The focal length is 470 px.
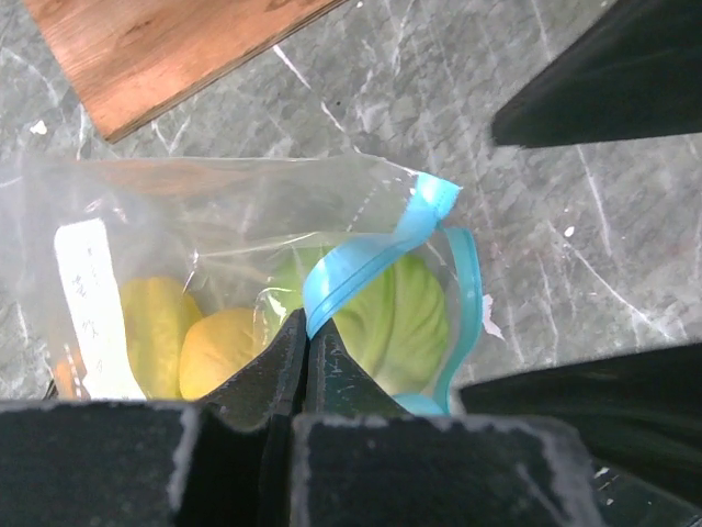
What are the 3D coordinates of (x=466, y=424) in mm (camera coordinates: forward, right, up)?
(34, 8, -11)

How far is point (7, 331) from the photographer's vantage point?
1.099ft

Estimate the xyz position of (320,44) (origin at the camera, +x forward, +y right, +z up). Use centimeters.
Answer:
(35.1, -2.3, 16.3)

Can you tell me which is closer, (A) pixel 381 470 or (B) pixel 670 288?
(A) pixel 381 470

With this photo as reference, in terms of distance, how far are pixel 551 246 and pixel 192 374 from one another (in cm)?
25.4

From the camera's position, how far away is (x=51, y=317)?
1.069ft

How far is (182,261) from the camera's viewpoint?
0.325 meters

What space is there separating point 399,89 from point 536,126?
21.7 cm

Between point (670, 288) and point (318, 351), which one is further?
point (670, 288)

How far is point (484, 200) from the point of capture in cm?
34.2

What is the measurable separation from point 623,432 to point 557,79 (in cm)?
9.8

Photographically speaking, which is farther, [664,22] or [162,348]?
[162,348]

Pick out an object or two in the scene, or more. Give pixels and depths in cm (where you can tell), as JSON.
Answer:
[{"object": "clear zip-top bag", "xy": [200, 231]}, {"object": "pale green cabbage", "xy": [397, 318], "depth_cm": 23.0}, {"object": "teal-blue zipper strip", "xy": [364, 264], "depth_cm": 14.1}]

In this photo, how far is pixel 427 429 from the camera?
33 mm

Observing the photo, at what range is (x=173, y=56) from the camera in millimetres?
340

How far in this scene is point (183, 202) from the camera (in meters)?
0.342

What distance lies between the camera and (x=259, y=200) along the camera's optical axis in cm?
34.4

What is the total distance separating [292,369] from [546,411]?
4.9cm
